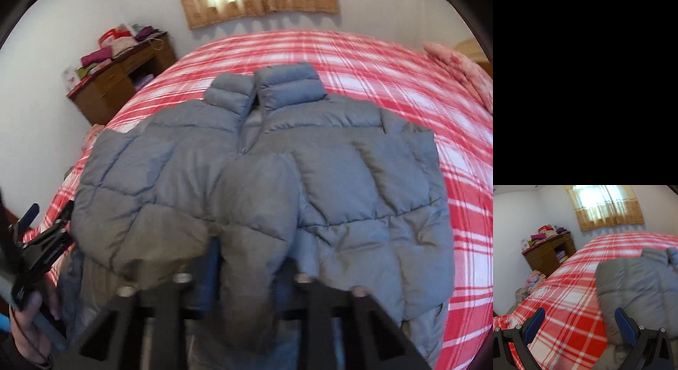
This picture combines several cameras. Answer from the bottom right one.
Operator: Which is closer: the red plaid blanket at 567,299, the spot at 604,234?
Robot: The red plaid blanket at 567,299.
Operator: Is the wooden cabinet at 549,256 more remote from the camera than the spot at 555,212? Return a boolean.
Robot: False
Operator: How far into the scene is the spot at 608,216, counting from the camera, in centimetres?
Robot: Close to 154.1 centimetres.
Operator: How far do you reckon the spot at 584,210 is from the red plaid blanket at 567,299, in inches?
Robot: It's about 84.1 inches.
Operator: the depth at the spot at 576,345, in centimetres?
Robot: About 12.4 centimetres from the camera.
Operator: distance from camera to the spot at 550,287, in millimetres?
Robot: About 315 millimetres from the camera.
